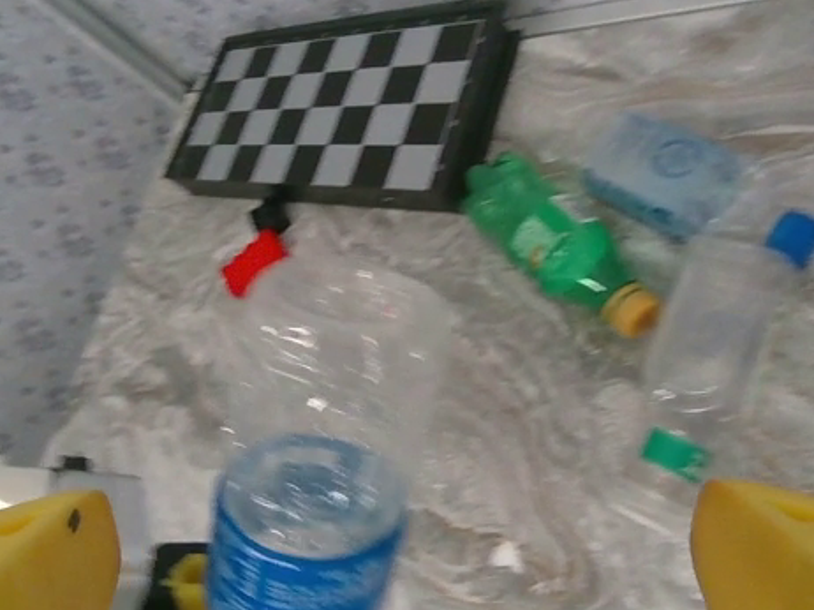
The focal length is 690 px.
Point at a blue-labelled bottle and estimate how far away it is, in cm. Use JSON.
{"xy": [333, 402], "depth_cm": 21.1}
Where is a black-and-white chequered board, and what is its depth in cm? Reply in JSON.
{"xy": [369, 111], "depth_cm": 60.2}
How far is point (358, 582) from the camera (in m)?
0.206
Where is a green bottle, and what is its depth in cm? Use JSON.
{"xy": [554, 240], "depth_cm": 43.5}
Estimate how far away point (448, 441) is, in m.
0.484
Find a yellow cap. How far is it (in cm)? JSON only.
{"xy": [631, 311], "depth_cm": 40.9}
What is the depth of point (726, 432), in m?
0.395
